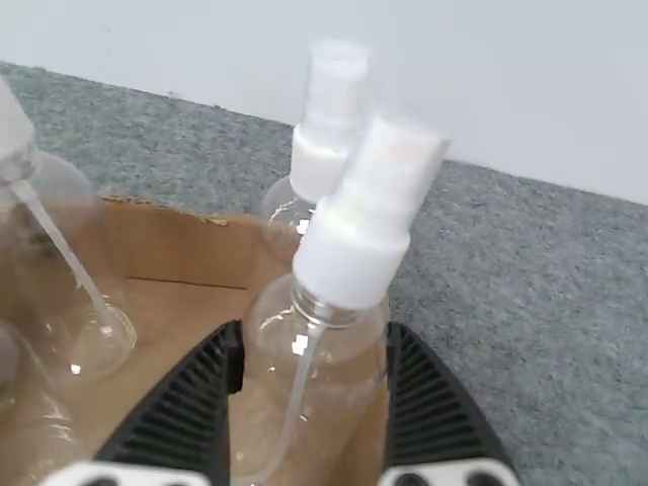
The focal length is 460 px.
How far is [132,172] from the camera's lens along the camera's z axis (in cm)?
28.7

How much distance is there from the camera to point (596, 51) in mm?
276

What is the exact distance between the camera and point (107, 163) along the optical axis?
11.37 inches

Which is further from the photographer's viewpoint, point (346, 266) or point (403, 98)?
point (403, 98)

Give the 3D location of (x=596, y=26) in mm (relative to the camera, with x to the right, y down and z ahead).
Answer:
(154, -127, 266)

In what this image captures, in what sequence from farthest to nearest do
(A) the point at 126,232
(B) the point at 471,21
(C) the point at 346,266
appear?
1. (B) the point at 471,21
2. (A) the point at 126,232
3. (C) the point at 346,266

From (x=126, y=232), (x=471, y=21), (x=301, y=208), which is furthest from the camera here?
(x=471, y=21)

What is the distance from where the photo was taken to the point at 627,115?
30.4cm

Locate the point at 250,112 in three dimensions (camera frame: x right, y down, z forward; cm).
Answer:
(-6.2, -9.9, 34.3)

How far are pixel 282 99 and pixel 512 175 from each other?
0.181 meters

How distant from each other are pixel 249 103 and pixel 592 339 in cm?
27.2

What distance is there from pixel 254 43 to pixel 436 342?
0.222 m

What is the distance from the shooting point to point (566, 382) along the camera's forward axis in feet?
0.772

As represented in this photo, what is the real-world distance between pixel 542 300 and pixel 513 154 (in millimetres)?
122

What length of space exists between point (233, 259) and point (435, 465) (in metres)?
0.160

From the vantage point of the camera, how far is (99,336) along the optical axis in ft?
0.695

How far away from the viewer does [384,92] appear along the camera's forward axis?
317mm

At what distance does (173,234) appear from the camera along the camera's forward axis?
0.696 ft

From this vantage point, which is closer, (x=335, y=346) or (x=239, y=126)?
(x=335, y=346)

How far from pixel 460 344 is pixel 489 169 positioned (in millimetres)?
162

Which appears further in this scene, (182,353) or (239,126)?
(239,126)

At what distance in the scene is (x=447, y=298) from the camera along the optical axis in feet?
0.852

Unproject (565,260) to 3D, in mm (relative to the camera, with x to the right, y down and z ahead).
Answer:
(149, 11, 294)
